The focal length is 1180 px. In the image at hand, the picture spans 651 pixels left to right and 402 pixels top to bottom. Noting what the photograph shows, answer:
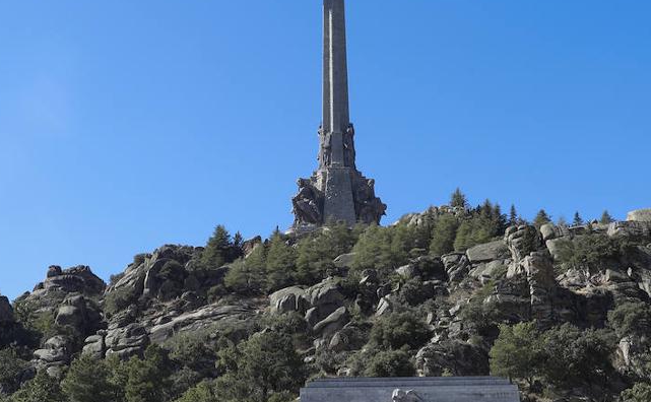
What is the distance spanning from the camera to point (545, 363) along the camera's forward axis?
7029 centimetres

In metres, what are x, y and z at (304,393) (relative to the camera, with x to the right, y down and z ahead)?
(-0.92, 8.30, 50.86)

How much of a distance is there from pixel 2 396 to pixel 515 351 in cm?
3036

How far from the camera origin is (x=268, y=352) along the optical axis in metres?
76.3

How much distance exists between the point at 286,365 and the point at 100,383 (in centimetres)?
1265

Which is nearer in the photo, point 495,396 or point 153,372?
point 495,396

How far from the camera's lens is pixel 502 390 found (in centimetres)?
5173

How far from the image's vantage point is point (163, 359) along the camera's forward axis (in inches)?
3165

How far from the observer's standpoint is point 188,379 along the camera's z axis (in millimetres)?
77841

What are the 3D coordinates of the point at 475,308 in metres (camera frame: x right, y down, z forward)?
(10.09, 7.20, 78.77)

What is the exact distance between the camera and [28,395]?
65909 millimetres

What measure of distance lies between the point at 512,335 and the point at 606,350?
6111 mm

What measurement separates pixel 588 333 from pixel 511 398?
75.9ft

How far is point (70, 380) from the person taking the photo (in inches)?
2690

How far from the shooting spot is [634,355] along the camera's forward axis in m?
72.5

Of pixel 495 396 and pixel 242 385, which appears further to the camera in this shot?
pixel 242 385

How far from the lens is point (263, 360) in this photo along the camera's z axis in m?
75.4

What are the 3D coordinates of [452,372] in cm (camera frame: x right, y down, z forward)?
(789, 1065, 7289)

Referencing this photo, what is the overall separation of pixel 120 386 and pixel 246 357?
9.15 m

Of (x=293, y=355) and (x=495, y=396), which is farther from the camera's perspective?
(x=293, y=355)

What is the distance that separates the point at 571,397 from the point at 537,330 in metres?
8.12
